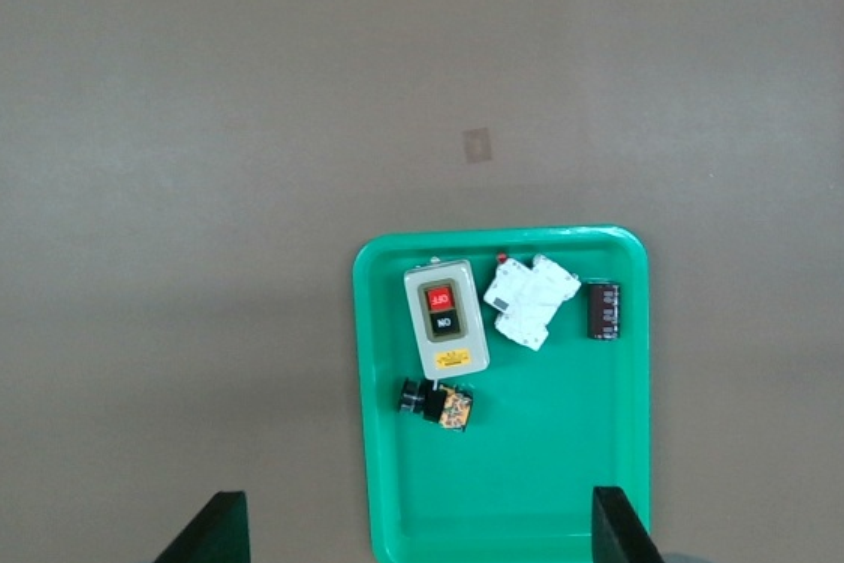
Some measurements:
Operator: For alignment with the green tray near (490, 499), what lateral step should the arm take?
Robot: right: 40 millimetres
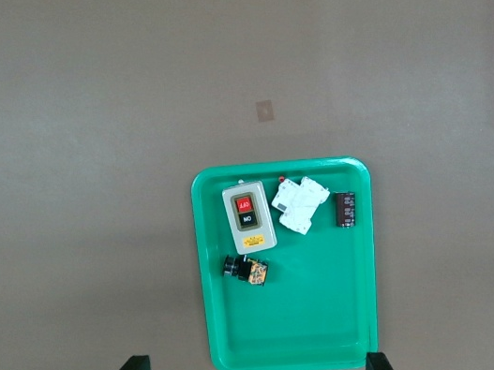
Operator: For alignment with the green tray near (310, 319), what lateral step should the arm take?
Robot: right: 54 millimetres
